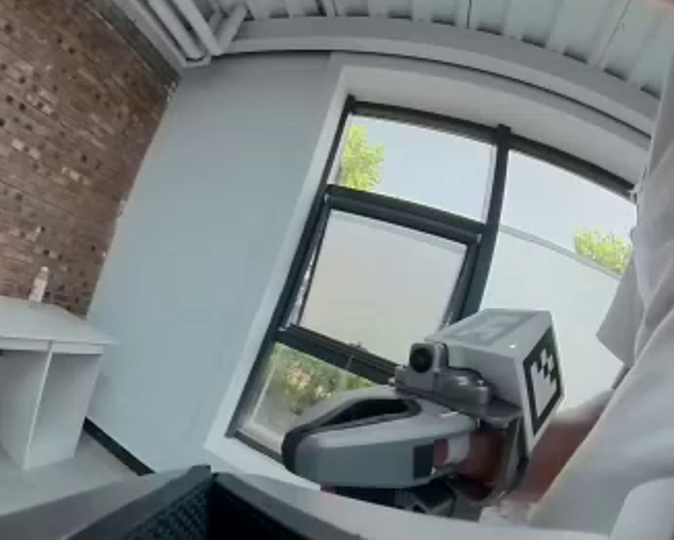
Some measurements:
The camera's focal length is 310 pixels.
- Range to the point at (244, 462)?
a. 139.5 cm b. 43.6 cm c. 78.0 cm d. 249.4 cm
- a
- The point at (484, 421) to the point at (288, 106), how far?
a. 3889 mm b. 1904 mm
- b
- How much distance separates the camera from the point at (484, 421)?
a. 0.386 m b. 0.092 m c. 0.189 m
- c
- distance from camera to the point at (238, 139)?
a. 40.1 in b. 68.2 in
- b
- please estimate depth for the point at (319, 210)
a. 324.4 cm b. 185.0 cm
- b
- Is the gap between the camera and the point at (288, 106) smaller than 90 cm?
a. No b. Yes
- a
